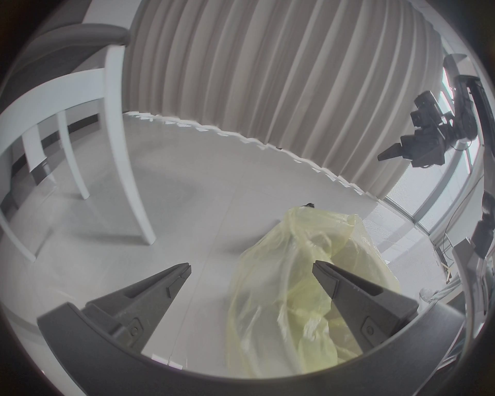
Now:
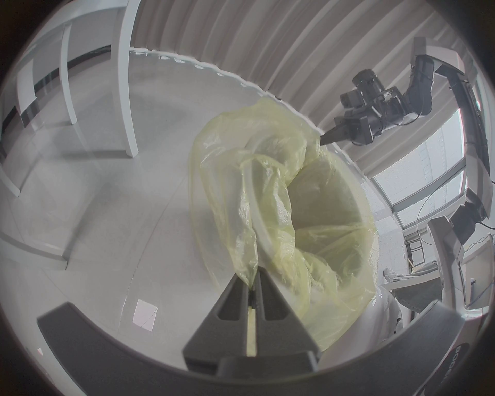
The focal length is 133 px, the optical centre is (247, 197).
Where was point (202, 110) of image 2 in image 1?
[211, 180]
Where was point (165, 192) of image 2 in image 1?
[188, 282]
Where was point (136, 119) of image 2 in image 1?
[149, 199]
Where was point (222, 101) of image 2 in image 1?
[228, 166]
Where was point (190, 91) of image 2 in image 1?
[197, 160]
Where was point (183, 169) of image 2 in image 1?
[203, 253]
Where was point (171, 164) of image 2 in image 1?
[190, 250]
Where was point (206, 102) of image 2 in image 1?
[214, 171]
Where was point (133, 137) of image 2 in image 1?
[149, 227]
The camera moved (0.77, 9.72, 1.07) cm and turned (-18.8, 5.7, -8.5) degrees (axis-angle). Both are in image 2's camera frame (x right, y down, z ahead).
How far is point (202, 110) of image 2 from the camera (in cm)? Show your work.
In image 1: (211, 180)
Lens distortion: too large to triangulate
Depth ≈ 50.8 cm
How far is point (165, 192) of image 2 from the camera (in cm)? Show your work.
In image 1: (188, 282)
Lens distortion: too large to triangulate
Depth ≈ 30.0 cm
